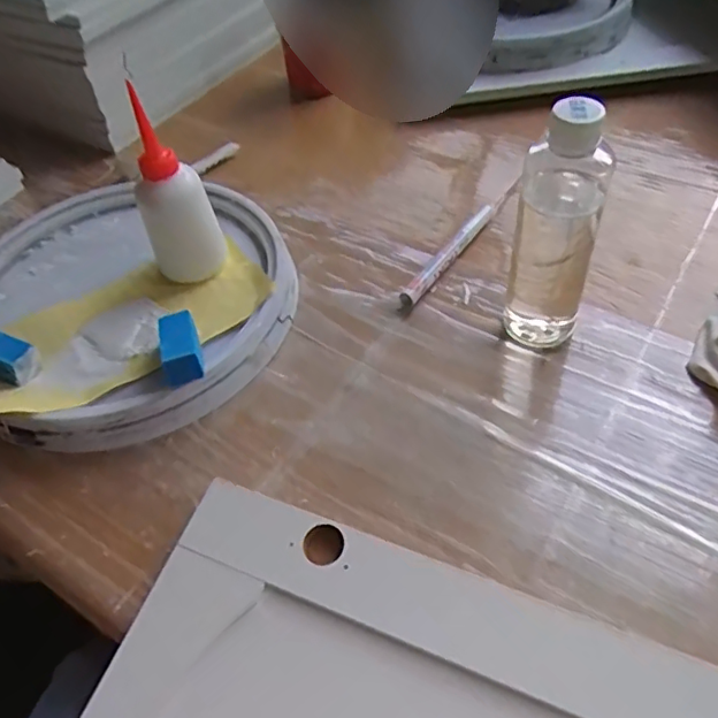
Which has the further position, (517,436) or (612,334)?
(612,334)

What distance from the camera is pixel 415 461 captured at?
1.529 feet

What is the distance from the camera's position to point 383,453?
0.472 m

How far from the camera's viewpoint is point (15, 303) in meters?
0.601

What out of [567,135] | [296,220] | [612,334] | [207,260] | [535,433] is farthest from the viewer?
[296,220]

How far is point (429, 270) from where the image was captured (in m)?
0.570

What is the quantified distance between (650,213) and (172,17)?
595 mm

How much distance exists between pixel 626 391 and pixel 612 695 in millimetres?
220

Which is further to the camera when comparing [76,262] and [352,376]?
[76,262]

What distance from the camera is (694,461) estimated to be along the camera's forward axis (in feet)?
1.456

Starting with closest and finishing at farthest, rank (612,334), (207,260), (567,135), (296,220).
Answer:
(567,135), (612,334), (207,260), (296,220)

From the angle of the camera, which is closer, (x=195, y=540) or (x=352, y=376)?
(x=195, y=540)

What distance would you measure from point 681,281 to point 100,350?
0.491m

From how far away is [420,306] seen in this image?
55.8cm

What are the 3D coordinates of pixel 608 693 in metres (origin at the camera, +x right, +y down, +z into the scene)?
(0.131, 0.176, 0.343)

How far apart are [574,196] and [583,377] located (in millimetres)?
139

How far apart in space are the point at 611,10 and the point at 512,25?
115 millimetres

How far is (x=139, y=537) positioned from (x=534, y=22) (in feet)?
2.481

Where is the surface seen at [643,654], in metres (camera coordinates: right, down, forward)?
(0.153, 0.159, 0.350)

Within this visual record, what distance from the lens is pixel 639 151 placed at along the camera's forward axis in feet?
2.242

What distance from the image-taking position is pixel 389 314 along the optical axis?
0.571 metres

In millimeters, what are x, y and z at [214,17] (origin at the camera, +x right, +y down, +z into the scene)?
(-192, -453, 865)

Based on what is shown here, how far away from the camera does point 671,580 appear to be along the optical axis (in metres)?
0.397
